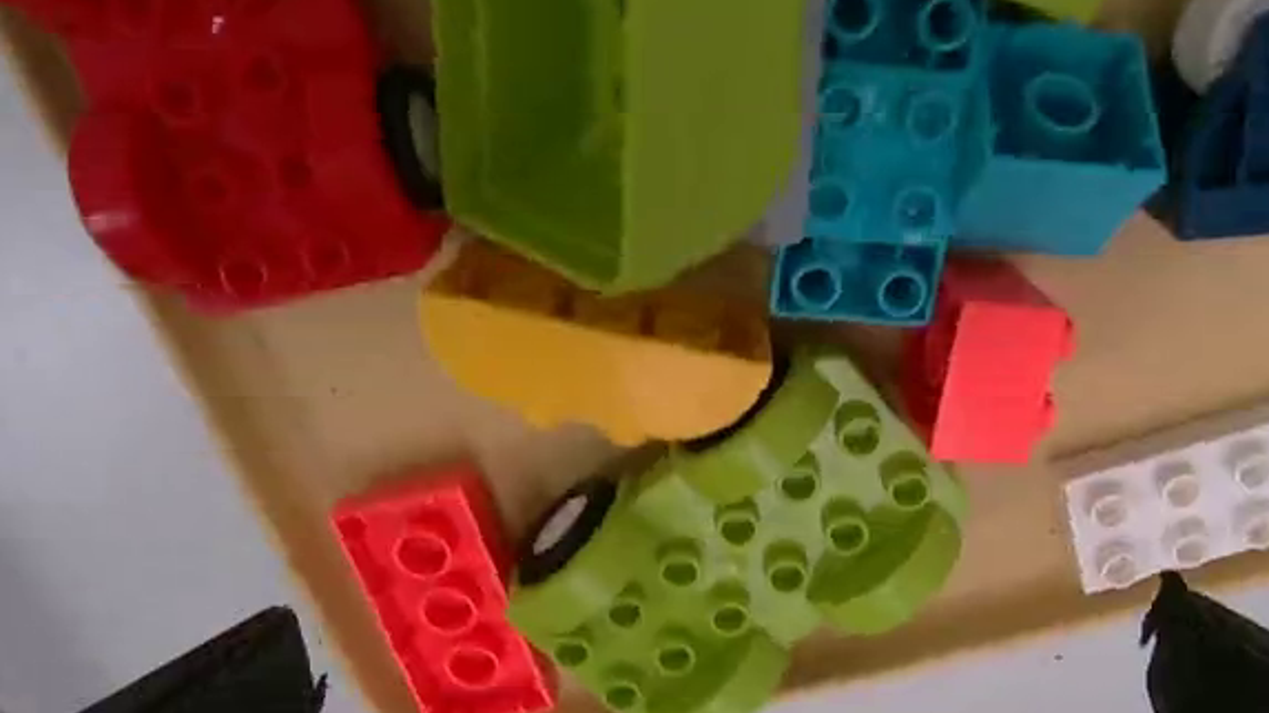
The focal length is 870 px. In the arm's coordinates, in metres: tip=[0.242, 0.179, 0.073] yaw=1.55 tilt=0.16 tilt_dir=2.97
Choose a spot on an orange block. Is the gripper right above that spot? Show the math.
Orange block: at (587, 362)
Going straight down, the gripper lands at: (721, 408)
Offset right in the picture ~ -0.024 m
Offset up in the picture ~ 0.009 m
Picture right, in the arm's axes = (cos(yaw), sin(yaw)) = (cos(1.55), sin(1.55)) = (0.021, 1.000)
Picture up, in the arm's axes = (-sin(yaw), cos(yaw)) = (-1.000, 0.021)
Move = offset right * picture right + offset up * picture up = -0.024 * (0.021, 1.000) + 0.009 * (-1.000, 0.021) = (-0.010, -0.024) m
Target = tip + move = (0.242, 0.179) + (-0.010, -0.024) = (0.232, 0.155) m
Distance to move = sqrt((-0.010)**2 + (-0.024)**2) = 0.026 m
Lined up (within 0.02 m)? 0.026 >= 0.02, so no
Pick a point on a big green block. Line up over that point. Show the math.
Big green block: at (709, 40)
Going straight down, the gripper lands at: (721, 408)
Offset right in the picture ~ -0.001 m
Offset up in the picture ~ 0.065 m
Picture right, in the arm's axes = (cos(yaw), sin(yaw)) = (cos(1.55), sin(1.55)) = (0.021, 1.000)
Picture up, in the arm's axes = (-sin(yaw), cos(yaw)) = (-1.000, 0.021)
Move = offset right * picture right + offset up * picture up = -0.001 * (0.021, 1.000) + 0.065 * (-1.000, 0.021) = (-0.065, 0.000) m
Target = tip + move = (0.242, 0.179) + (-0.065, 0.000) = (0.177, 0.179) m
Distance to move = sqrt((-0.065)**2 + 0.000**2) = 0.065 m
Lined up before moving (within 0.02 m)? 0.065 >= 0.02, so no
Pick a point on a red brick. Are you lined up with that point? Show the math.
Red brick: at (444, 601)
Going straight down, the gripper lands at: (721, 408)
Offset right in the picture ~ -0.066 m
Offset up in the picture ~ -0.058 m
Picture right, in the arm's axes = (cos(yaw), sin(yaw)) = (cos(1.55), sin(1.55)) = (0.021, 1.000)
Picture up, in the arm's axes = (-sin(yaw), cos(yaw)) = (-1.000, 0.021)
Move = offset right * picture right + offset up * picture up = -0.066 * (0.021, 1.000) + (-0.058) * (-1.000, 0.021) = (0.057, -0.067) m
Target = tip + move = (0.242, 0.179) + (0.057, -0.067) = (0.299, 0.112) m
Distance to move = sqrt(0.057**2 + (-0.067)**2) = 0.088 m
Lined up (within 0.02 m)? 0.088 >= 0.02, so no
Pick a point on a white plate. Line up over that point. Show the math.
White plate: at (1250, 470)
Going straight down, the gripper lands at: (721, 408)
Offset right in the picture ~ 0.121 m
Offset up in the picture ~ -0.026 m
Picture right, in the arm's axes = (cos(yaw), sin(yaw)) = (cos(1.55), sin(1.55)) = (0.021, 1.000)
Picture up, in the arm's axes = (-sin(yaw), cos(yaw)) = (-1.000, 0.021)
Move = offset right * picture right + offset up * picture up = 0.121 * (0.021, 1.000) + (-0.026) * (-1.000, 0.021) = (0.029, 0.120) m
Target = tip + move = (0.242, 0.179) + (0.029, 0.120) = (0.271, 0.299) m
Distance to move = sqrt(0.029**2 + 0.120**2) = 0.123 m
Lined up before moving (within 0.02 m)? 0.123 >= 0.02, so no
